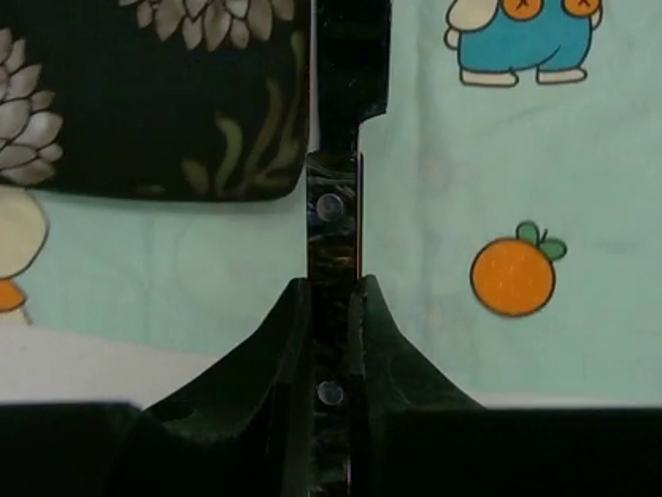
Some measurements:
* **the slim knife at 338,196 camera range:** 134mm
* **the spot at pixel 16,191 camera range:** 313mm
* **viewer distance to the spot at pixel 267,80:** 270mm
